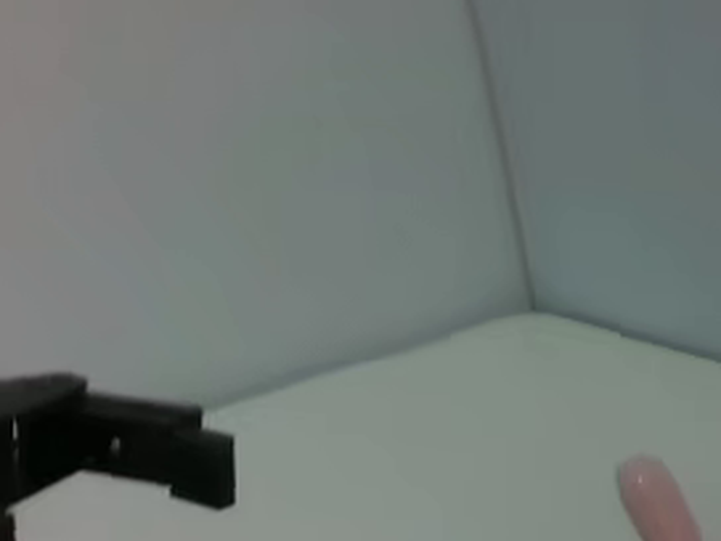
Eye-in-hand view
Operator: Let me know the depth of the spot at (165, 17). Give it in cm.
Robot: approximately 88.0 cm
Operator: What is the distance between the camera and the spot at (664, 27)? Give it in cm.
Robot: approximately 77.8 cm
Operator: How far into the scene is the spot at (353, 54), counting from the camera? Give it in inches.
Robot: approximately 36.4 in
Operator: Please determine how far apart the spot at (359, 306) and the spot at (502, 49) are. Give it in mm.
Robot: approximately 172 mm
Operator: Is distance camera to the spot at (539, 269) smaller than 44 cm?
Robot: no
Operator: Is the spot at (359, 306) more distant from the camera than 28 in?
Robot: yes
